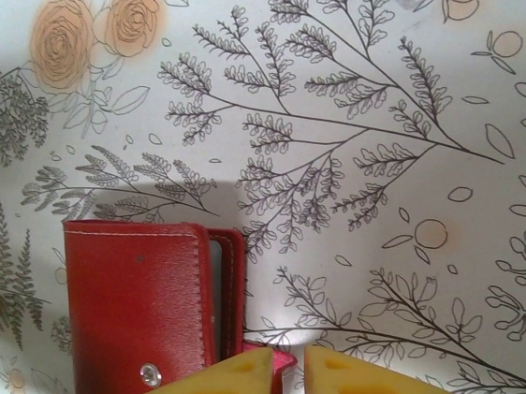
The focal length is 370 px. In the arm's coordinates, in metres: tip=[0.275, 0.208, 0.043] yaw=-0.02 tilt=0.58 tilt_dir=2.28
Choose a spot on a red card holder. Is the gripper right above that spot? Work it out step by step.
Red card holder: at (138, 276)
Spot straight below the gripper: (324, 329)
Offset right in the image ~ -0.055 m
Offset up in the image ~ 0.019 m
Image right, in the arm's axes = (cos(yaw), sin(yaw)) = (cos(-0.02), sin(-0.02)) = (1.000, -0.020)
Image up, in the arm's axes = (-sin(yaw), cos(yaw)) = (0.020, 1.000)
Move = offset right * image right + offset up * image up = -0.055 * (1.000, -0.020) + 0.019 * (0.020, 1.000) = (-0.055, 0.020) m
New position = tip + move = (0.275, 0.208) + (-0.055, 0.020) = (0.220, 0.228) m
Length of the move = sqrt((-0.055)**2 + 0.020**2) = 0.059 m
Lined up (within 0.02 m)? 0.059 >= 0.02, so no
